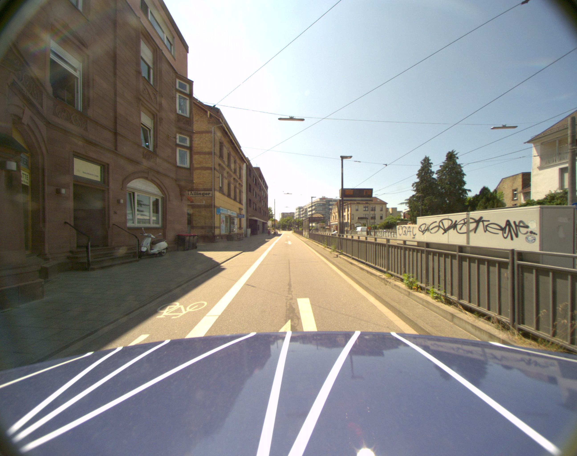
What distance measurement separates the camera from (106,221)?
8.07 metres

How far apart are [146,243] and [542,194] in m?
33.0

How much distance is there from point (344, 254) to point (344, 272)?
7.48 feet

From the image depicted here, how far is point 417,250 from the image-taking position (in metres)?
3.82

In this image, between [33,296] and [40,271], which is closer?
[33,296]

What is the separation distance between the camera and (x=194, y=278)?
22.2 ft

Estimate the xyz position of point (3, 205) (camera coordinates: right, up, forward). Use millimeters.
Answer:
(-5253, 458, 3721)

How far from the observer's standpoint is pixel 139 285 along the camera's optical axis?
582 cm

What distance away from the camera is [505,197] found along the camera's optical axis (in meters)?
43.2

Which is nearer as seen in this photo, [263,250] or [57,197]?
[57,197]

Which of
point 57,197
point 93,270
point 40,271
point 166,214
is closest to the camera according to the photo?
point 40,271

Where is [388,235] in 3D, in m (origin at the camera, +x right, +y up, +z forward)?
(13.42, -0.75, 27.54)

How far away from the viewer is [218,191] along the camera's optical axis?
21.1 m

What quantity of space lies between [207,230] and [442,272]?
1992 cm

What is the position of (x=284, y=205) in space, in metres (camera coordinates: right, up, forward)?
(-1.55, 8.04, 66.74)

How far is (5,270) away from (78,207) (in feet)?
18.3

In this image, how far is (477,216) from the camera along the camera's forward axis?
35558mm

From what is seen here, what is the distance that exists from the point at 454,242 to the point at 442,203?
4521 cm

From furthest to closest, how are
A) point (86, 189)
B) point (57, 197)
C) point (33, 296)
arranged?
point (86, 189)
point (57, 197)
point (33, 296)

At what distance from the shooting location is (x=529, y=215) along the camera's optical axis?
20114 millimetres

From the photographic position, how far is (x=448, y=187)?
38.8 meters

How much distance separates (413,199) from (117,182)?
47252 mm
